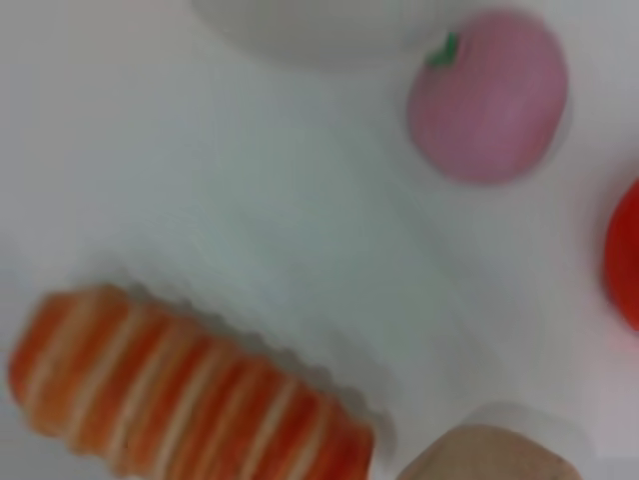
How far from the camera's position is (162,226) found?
25.4 centimetres

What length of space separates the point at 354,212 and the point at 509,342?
0.080 meters

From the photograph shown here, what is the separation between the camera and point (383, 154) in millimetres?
253

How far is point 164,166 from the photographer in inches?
10.14

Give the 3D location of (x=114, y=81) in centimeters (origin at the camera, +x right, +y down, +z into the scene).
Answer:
(-9.2, -7.0, 26.5)

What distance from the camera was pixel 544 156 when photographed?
249mm

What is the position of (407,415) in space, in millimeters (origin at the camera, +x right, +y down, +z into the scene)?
(32, 68, 237)

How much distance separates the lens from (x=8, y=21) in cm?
27.1

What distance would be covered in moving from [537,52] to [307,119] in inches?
3.73

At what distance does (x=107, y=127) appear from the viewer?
0.262m

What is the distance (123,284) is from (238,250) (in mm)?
49

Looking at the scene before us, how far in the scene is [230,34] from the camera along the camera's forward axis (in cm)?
26.6

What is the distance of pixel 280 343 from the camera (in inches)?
9.61

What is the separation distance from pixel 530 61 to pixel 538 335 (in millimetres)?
106

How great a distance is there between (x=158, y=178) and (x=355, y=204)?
0.084 m

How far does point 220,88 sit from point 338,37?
0.183 ft

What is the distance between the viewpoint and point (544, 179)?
248 millimetres

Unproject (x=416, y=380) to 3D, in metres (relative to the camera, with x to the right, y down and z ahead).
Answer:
(0.036, 0.055, 0.239)
